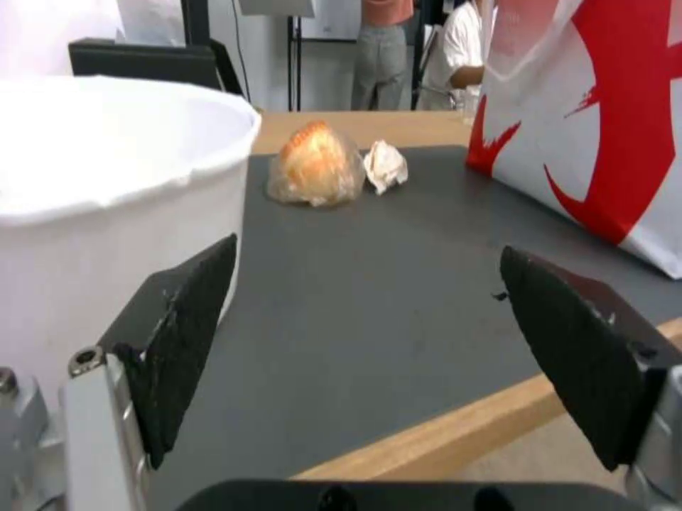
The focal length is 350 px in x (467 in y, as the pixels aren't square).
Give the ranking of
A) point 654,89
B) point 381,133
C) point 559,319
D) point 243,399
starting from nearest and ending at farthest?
point 559,319
point 243,399
point 654,89
point 381,133

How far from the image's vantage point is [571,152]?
353 millimetres

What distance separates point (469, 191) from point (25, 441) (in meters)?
0.449

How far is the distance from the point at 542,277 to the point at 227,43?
2.832m

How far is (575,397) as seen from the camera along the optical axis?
92 mm

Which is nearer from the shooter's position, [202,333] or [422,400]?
[202,333]

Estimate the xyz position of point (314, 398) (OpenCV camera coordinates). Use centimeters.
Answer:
(-1.4, 5.8, 18.7)

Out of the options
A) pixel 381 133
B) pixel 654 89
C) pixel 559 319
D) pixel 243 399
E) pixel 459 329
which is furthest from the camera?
pixel 381 133

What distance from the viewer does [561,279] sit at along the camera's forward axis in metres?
0.097

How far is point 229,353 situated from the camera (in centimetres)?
20.6

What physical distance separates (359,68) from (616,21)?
6.874 ft

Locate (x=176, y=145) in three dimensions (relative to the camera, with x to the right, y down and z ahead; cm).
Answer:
(-13.6, -6.8, 28.7)

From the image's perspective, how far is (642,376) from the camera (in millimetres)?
73

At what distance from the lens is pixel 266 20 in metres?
2.568

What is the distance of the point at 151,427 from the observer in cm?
7.8

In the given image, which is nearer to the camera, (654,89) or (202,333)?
(202,333)

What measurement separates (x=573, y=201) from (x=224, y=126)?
0.353m

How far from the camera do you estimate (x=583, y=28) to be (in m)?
0.310

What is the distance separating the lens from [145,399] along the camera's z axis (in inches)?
3.00

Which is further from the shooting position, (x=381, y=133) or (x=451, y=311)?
(x=381, y=133)

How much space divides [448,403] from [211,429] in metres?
0.125

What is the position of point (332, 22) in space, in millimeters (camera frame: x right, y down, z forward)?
(-61, -1353, 2682)

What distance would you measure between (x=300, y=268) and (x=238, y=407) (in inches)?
4.51
